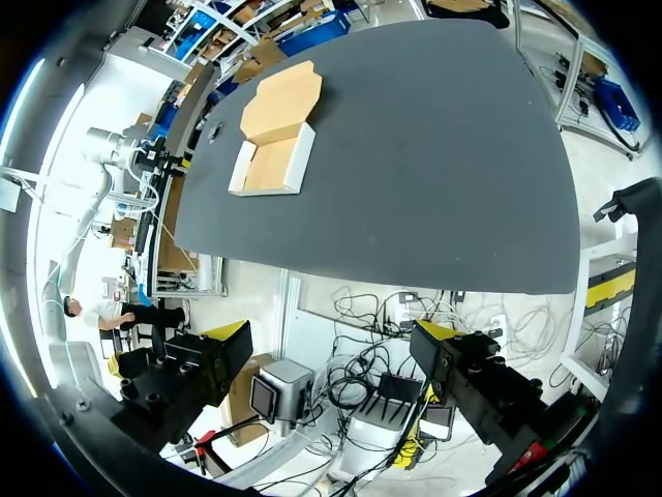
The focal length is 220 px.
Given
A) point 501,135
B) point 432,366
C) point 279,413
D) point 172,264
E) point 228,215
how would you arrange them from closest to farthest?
point 432,366, point 501,135, point 228,215, point 279,413, point 172,264

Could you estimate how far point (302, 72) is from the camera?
37.6cm

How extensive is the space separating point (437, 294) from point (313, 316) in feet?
2.092

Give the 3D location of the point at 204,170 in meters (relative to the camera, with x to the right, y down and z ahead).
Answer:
(-0.475, -0.289, 0.663)

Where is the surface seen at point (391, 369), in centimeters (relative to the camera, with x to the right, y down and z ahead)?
(26.7, 55.2, 87.2)

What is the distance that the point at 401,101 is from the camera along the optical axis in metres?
0.317

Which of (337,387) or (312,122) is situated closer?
(312,122)

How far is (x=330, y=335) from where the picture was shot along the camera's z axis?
3.489 feet

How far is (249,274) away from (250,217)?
1.191m

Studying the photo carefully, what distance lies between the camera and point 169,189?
118.5 centimetres

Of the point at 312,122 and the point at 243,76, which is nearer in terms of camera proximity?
the point at 312,122

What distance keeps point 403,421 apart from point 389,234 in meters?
0.868

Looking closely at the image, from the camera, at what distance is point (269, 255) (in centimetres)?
42.0

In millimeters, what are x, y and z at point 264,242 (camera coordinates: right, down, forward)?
(-142, -13, 433)

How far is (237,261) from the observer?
1.633 m

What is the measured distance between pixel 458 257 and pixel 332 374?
3.228 feet

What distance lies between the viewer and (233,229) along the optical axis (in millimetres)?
497

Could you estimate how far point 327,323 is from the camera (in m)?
1.082

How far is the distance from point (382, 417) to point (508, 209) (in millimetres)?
908

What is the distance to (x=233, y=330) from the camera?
3.70 inches

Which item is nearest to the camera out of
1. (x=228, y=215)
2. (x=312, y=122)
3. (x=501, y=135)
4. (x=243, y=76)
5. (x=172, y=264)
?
(x=501, y=135)

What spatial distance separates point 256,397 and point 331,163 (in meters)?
1.192

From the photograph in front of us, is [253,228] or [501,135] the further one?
[253,228]
